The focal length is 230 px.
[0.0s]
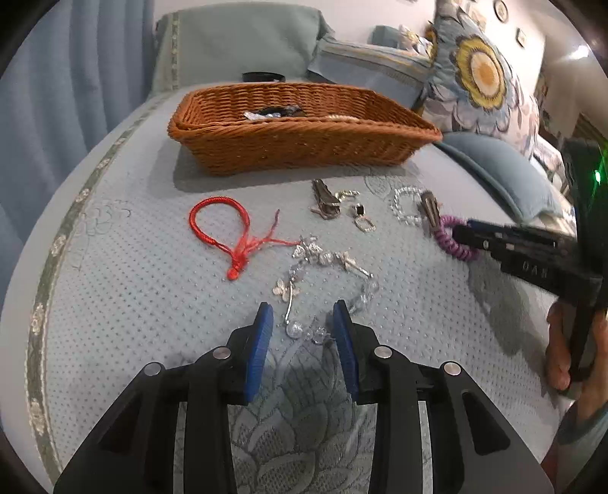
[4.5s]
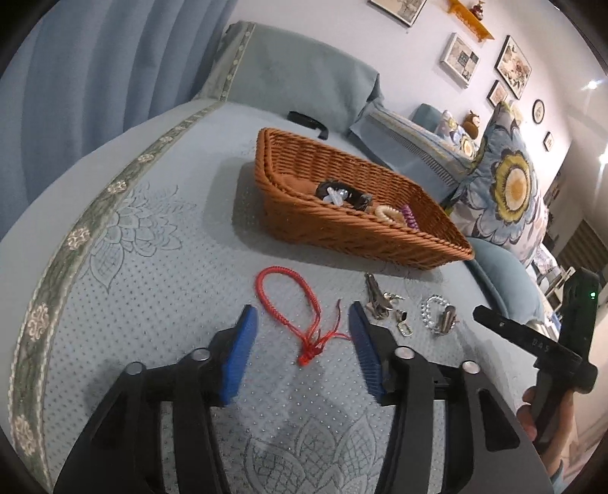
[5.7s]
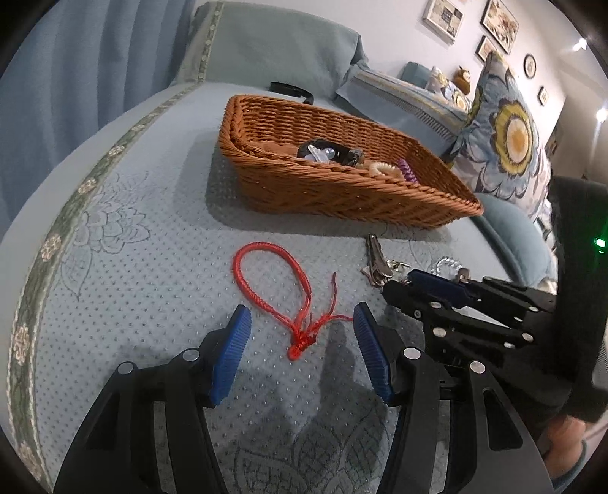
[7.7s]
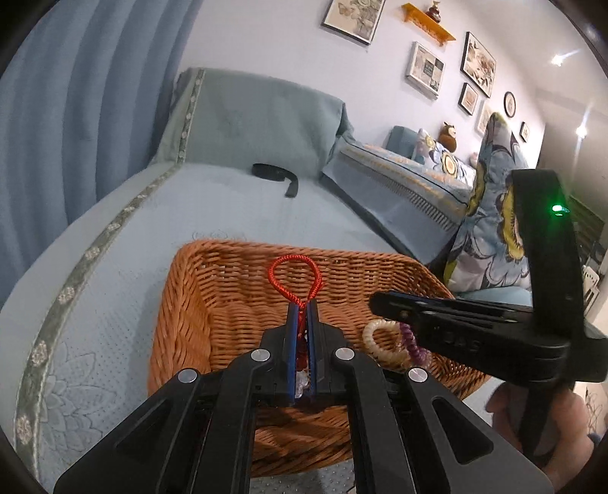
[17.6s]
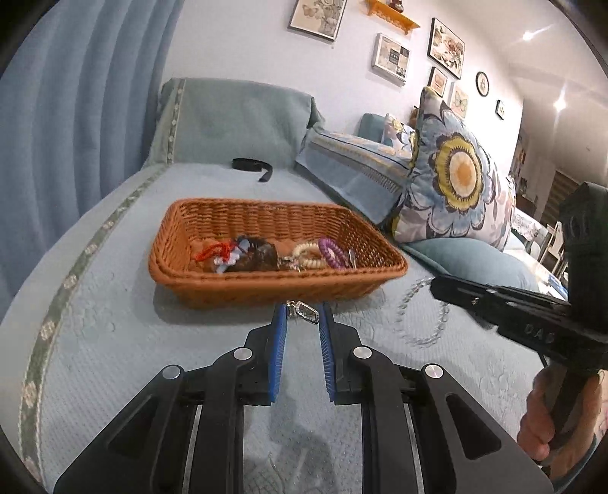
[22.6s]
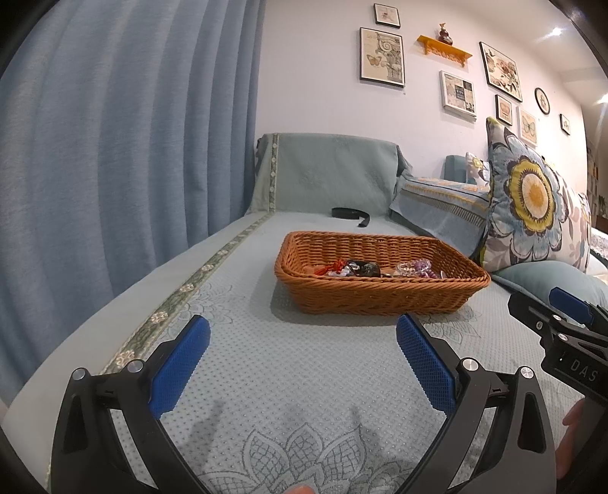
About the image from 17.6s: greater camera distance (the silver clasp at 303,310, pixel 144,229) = pixel 144,229
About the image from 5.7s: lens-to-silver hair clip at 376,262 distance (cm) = 18
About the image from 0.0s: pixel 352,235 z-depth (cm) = 17
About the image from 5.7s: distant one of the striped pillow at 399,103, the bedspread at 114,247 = striped pillow
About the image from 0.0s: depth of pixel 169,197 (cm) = 18
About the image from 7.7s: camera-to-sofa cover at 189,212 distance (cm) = 41
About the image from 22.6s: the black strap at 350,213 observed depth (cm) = 109
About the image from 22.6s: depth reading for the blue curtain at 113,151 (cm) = 34
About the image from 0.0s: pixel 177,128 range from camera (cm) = 15
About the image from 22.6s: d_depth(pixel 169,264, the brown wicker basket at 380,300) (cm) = 20
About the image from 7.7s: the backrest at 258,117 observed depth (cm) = 87
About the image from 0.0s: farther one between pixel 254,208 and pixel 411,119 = pixel 411,119
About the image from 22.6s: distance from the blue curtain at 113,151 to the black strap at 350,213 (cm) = 97
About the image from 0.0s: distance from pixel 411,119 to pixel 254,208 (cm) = 24
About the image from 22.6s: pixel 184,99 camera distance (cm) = 52
